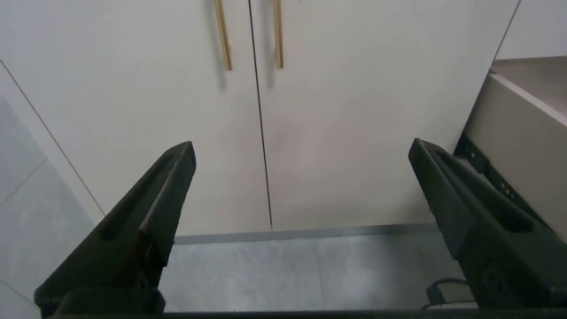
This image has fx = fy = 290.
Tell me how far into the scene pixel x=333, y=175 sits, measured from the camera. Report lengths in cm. 59.9
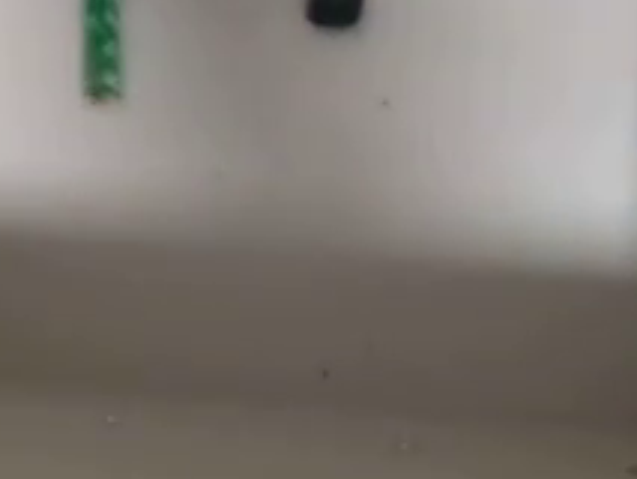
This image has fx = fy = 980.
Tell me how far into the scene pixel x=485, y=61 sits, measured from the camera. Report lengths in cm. 36.6
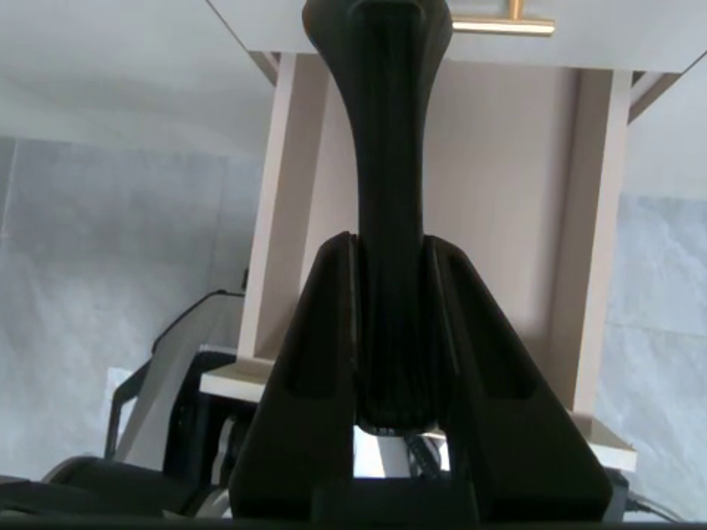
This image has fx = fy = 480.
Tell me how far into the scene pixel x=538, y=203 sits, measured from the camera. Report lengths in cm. 56.4
